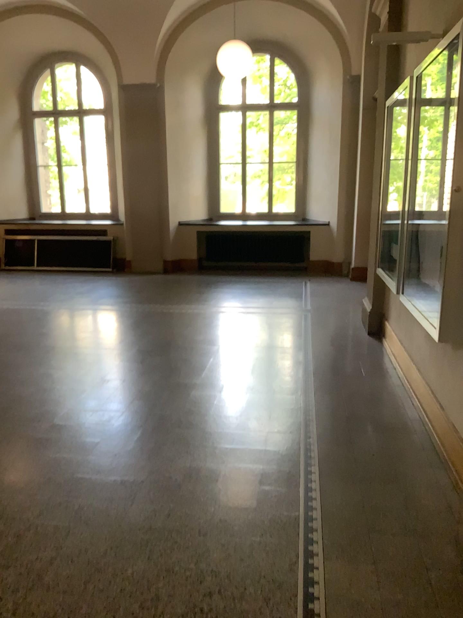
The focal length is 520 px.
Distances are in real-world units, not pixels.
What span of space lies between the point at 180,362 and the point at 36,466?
1784 millimetres

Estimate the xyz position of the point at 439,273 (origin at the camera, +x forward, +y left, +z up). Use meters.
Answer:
(3.03, -1.22, 0.17)

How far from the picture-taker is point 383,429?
10.4 ft

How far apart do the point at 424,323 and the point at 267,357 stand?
1847 mm

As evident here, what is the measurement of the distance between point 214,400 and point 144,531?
1428mm

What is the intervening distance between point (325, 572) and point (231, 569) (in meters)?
0.36

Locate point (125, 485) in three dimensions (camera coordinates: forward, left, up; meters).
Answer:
(2.63, 0.53, -0.93)

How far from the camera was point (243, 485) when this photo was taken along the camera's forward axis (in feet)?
8.55

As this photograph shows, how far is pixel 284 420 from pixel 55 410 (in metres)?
1.54

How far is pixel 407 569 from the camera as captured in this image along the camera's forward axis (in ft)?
6.65

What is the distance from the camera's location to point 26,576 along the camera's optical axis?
200 cm

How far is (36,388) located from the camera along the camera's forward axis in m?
3.93

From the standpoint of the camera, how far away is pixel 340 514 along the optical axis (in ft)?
7.75

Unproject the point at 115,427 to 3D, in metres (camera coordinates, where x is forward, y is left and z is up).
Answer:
(3.25, 0.72, -0.78)

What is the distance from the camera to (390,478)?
2648 mm

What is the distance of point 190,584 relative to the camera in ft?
6.33

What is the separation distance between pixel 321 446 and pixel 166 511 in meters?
1.01

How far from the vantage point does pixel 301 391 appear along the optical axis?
3.80 meters
